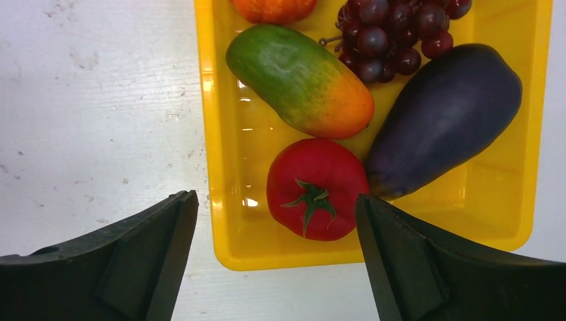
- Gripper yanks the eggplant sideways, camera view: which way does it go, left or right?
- Left
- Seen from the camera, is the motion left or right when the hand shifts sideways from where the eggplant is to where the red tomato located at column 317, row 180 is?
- Left
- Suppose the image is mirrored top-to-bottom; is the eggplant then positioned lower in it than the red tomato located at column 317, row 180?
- Yes
